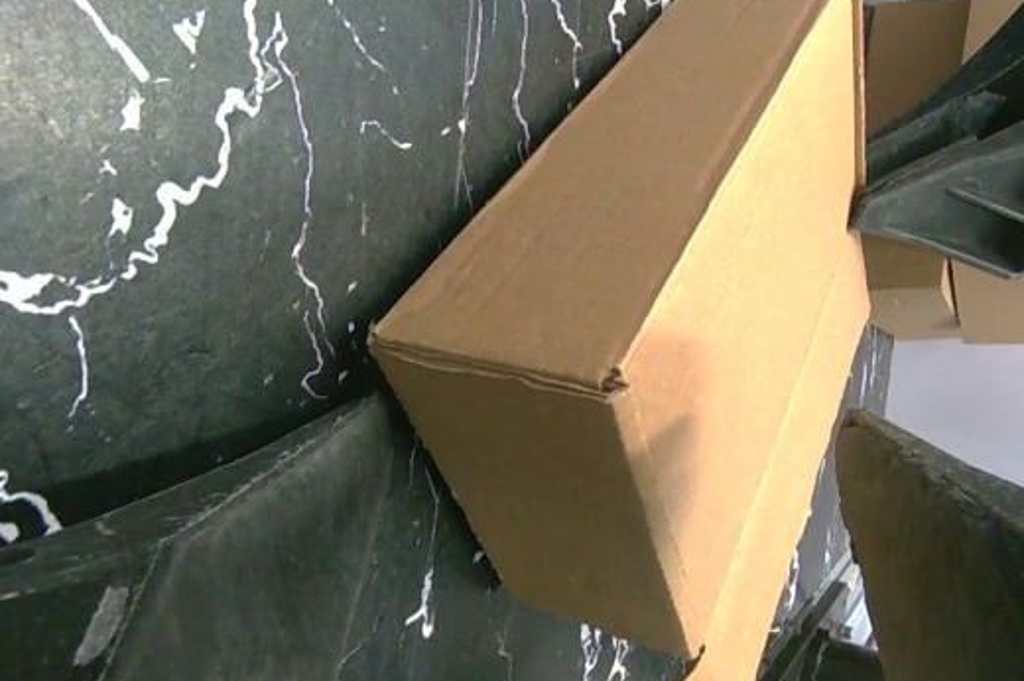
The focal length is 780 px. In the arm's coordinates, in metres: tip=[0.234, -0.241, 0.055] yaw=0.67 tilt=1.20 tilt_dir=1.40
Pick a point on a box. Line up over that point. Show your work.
Box: pixel (615, 365)
Where the gripper would land: (606, 420)
Gap right in the picture ≈ -0.021 m
Gap up in the picture ≈ 0.017 m
Picture right, in the arm's axes = (cos(yaw), sin(yaw)) = (cos(0.67), sin(0.67)) = (0.784, 0.621)
Picture up, in the arm's axes = (-sin(yaw), cos(yaw)) = (-0.621, 0.784)
Move = gap right · picture right + gap up · picture up = -0.021 · (0.784, 0.621) + 0.017 · (-0.621, 0.784) = (-0.027, 0.000) m
New position = tip + move = (0.234, -0.241) + (-0.027, 0.000) = (0.207, -0.241) m
Distance to move = √((-0.027)² + 0.000²) = 0.027 m
Lined up already (within 0.02 m)? 0.027 ≥ 0.02, so no
